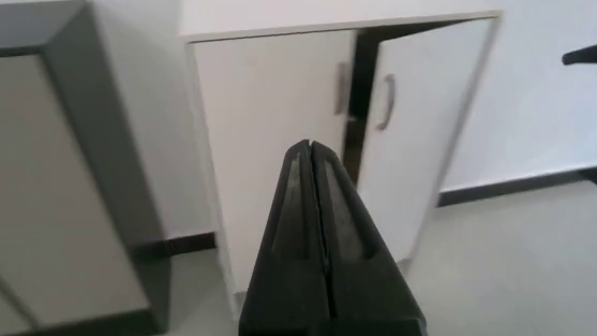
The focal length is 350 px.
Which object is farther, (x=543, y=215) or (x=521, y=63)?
(x=543, y=215)

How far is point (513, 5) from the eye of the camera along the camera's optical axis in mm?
816

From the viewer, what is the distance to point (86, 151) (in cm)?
46.4

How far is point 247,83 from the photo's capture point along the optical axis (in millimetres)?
471

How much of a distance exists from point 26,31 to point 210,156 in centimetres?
27.6

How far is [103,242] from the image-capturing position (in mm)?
572

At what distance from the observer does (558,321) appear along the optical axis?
906mm

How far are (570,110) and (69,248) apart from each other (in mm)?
1340

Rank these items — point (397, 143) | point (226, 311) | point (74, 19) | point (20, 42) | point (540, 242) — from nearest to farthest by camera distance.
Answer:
point (20, 42) < point (74, 19) < point (397, 143) < point (226, 311) < point (540, 242)

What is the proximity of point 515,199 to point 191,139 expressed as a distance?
1.023 m

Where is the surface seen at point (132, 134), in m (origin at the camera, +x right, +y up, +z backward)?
(-0.345, 0.068, -0.711)

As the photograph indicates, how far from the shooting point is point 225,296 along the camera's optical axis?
890 millimetres

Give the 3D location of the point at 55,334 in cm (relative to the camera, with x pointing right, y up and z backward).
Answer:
(-54.6, -37.2, -75.6)

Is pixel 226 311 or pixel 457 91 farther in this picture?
pixel 226 311

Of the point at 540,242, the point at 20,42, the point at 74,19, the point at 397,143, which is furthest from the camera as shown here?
the point at 540,242

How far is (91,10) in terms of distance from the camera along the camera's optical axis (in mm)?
558

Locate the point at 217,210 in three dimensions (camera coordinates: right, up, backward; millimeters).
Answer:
(-141, -73, -596)

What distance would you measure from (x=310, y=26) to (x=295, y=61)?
4.8 centimetres

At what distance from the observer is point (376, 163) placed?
0.631m

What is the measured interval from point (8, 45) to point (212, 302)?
0.698 metres

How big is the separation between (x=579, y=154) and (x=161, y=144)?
4.419ft

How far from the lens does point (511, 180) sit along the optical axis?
4.010 feet
